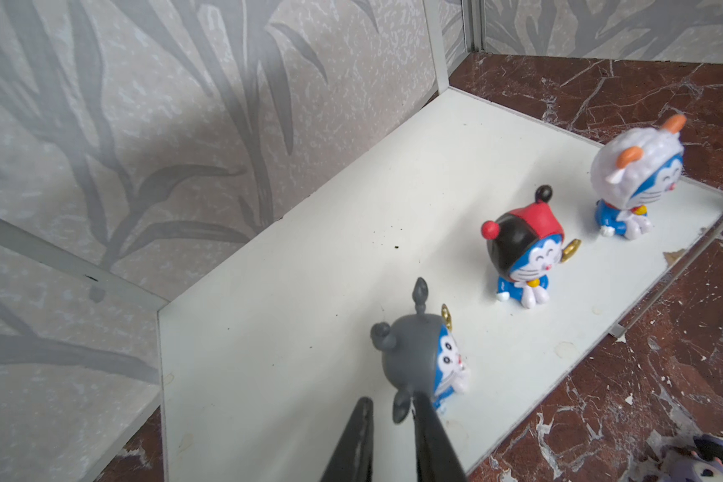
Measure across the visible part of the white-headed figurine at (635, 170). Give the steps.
Actual size ≈ 4.8 cm
Endpoints: (631, 239), (639, 128)
Apparent size = √((639 - 631)² + (239 - 128)²) = 111 px
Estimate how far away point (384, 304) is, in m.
0.159
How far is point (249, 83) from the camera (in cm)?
35.3
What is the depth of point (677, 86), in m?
0.381
